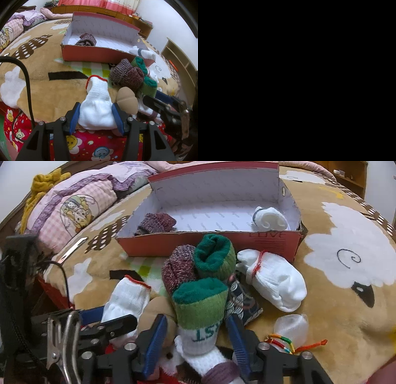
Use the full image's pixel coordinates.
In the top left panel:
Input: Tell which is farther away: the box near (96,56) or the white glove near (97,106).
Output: The box.
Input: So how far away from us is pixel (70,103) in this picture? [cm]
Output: About 13 cm.
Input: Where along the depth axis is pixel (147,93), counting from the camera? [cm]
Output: About 12 cm.
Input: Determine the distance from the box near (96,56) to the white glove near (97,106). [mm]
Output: About 112 mm.
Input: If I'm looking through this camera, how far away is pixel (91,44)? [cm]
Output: About 15 cm.
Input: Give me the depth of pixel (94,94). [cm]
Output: About 11 cm.
